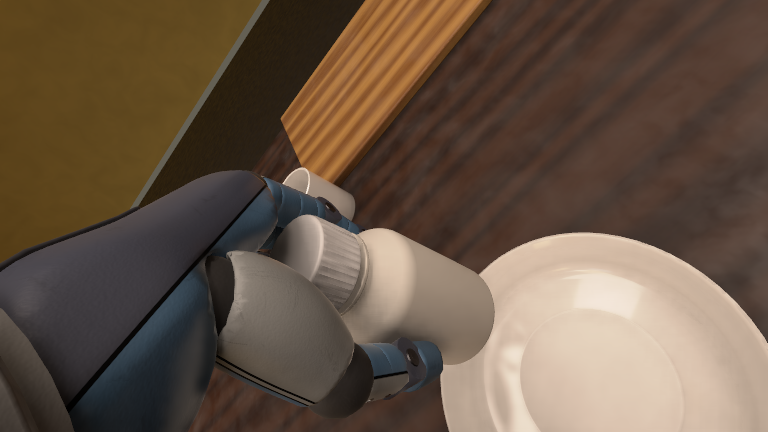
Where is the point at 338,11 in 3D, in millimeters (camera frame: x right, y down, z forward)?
(-386, -1735, 3225)

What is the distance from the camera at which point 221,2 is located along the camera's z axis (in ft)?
16.294

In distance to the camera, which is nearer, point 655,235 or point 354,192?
point 655,235

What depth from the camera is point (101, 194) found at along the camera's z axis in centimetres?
586.5

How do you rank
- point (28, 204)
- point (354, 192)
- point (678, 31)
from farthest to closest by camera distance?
point (28, 204) > point (354, 192) > point (678, 31)

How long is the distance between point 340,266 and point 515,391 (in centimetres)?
29.3

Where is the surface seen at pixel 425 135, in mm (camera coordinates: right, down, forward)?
(60, -116, 549)

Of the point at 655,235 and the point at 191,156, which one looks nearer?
the point at 655,235

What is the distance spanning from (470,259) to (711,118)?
0.799 feet

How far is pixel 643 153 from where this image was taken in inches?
13.43

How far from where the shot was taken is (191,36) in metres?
5.067

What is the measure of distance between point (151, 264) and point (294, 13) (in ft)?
14.982

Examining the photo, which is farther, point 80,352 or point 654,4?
point 654,4

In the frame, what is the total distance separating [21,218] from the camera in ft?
18.483

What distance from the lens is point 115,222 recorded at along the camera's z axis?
7.7 centimetres

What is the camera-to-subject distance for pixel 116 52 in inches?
191.46

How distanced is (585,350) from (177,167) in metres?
5.600

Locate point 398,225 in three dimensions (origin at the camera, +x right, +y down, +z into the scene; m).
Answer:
(0.020, 0.013, 0.521)

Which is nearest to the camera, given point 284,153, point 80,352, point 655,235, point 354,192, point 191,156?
point 80,352

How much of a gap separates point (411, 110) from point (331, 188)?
174mm

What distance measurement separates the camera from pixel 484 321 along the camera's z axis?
152mm

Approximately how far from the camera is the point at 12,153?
5096 mm

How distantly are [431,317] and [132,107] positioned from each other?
6454mm
